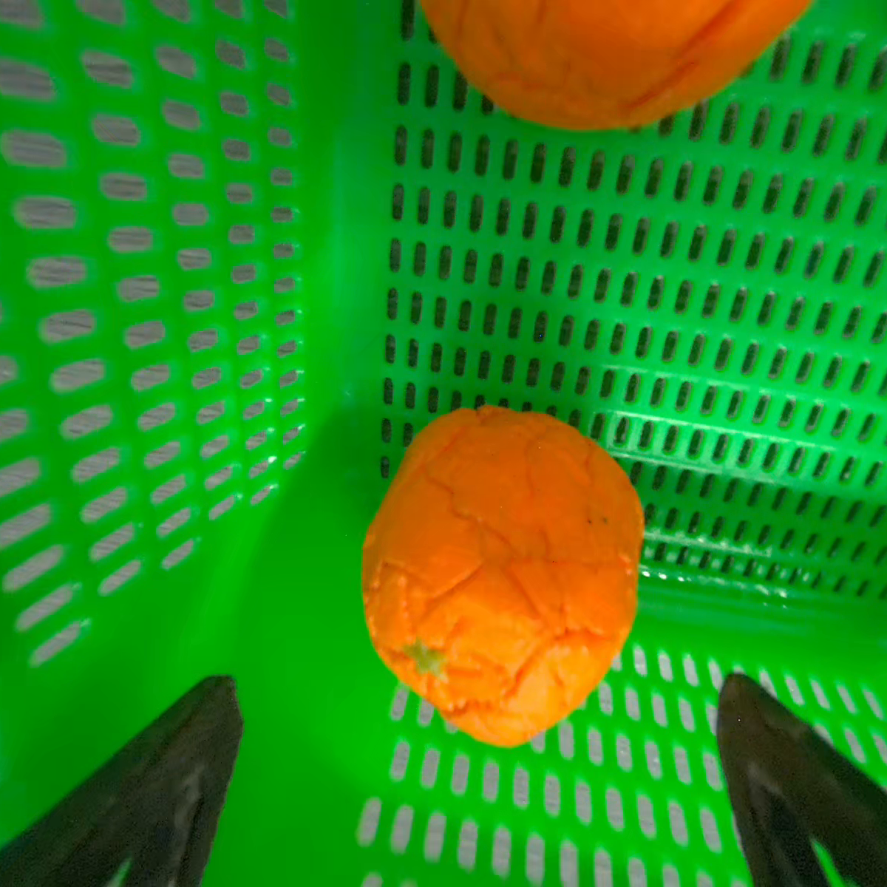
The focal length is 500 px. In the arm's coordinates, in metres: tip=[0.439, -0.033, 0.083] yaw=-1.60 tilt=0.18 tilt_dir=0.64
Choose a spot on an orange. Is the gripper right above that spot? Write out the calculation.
Orange: at (503, 543)
Spot straight below the gripper: (464, 707)
Offset right in the image ≈ 0.006 m
Offset up in the image ≈ 0.031 m
Image right, in the arm's axes = (cos(yaw), sin(yaw)) = (cos(-1.60), sin(-1.60)) = (-0.029, -1.000)
Image up, in the arm's axes = (-sin(yaw), cos(yaw)) = (1.000, -0.029)
Move = offset right × image right + offset up × image up = 0.006 × (-0.029, -1.000) + 0.031 × (1.000, -0.029) = (0.031, -0.007) m
New position = tip + move = (0.439, -0.033) + (0.031, -0.007) = (0.470, -0.040) m
Length of the move = √(0.031² + (-0.007)²) = 0.032 m
Lined up (within 0.02 m)? 0.032 ≥ 0.02, so no
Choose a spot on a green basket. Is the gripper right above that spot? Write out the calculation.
Green basket: at (143, 250)
Spot straight below the gripper: (464, 707)
Offset right in the image ≈ -0.052 m
Offset up in the image ≈ 0.078 m
Image right, in the arm's axes = (cos(yaw), sin(yaw)) = (cos(-1.60), sin(-1.60)) = (-0.029, -1.000)
Image up, in the arm's axes = (-sin(yaw), cos(yaw)) = (1.000, -0.029)
Move = offset right × image right + offset up × image up = -0.052 × (-0.029, -1.000) + 0.078 × (1.000, -0.029) = (0.080, 0.050) m
New position = tip + move = (0.439, -0.033) + (0.080, 0.050) = (0.519, 0.017) m
Length of the move = √(0.080² + 0.050²) = 0.094 m
Lined up (within 0.02 m)? 0.094 ≥ 0.02, so no
